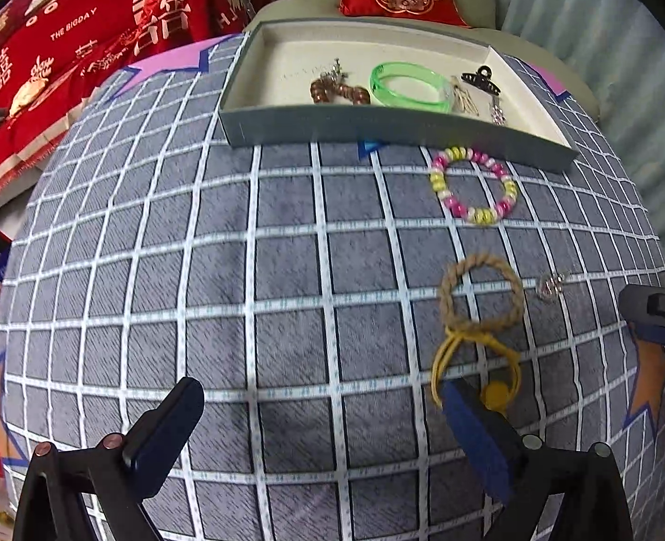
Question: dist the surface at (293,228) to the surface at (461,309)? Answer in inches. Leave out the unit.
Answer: 4.0

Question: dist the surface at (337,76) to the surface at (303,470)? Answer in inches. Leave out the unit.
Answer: 11.2

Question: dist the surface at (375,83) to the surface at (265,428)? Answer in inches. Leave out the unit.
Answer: 9.9

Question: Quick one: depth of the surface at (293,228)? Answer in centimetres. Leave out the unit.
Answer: 16.0

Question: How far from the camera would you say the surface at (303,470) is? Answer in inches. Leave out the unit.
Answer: 4.3

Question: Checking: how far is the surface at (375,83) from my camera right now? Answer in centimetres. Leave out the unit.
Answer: 20.0

